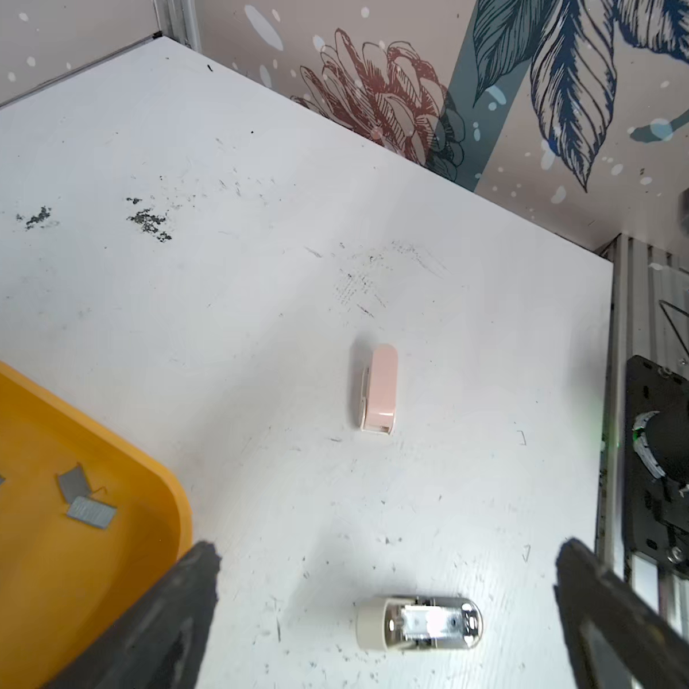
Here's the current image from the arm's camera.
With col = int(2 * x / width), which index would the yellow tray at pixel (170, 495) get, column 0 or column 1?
column 0
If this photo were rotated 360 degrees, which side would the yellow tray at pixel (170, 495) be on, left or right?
left
